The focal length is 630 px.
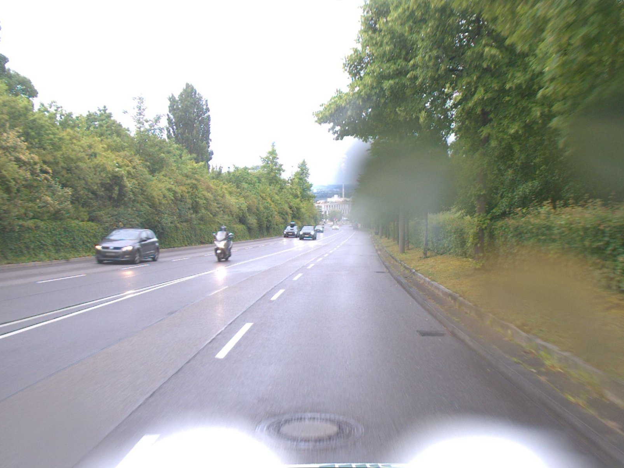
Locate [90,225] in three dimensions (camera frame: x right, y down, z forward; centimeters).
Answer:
(-1034, -39, 2980)

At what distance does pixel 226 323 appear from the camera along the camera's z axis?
34.4 feet

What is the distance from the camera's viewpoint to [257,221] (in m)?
75.8

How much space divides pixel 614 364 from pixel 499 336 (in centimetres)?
275

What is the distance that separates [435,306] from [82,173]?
22026 millimetres

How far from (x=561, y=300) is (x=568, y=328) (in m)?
1.88

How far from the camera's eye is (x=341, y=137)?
16.4 m

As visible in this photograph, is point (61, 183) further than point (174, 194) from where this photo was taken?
No

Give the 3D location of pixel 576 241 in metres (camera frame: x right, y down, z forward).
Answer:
(4.41, 0.11, 10.36)

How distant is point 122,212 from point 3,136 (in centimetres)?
840

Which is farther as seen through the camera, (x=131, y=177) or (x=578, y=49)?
(x=131, y=177)

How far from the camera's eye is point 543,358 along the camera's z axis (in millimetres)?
6789

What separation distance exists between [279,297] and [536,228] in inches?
232

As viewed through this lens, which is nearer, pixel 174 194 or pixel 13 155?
pixel 13 155

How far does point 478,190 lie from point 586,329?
29.3 ft

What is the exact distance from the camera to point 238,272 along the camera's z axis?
22.5 meters

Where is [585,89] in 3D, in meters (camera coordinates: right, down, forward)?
(2.95, -1.49, 6.69)

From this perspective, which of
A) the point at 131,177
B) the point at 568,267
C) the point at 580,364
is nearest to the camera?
the point at 580,364

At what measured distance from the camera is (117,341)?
346 inches

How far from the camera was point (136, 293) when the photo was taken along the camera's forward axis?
48.9 ft

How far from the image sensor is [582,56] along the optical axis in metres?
5.42

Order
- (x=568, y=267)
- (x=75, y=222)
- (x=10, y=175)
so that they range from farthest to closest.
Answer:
(x=75, y=222)
(x=10, y=175)
(x=568, y=267)

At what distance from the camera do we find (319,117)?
16.3 meters
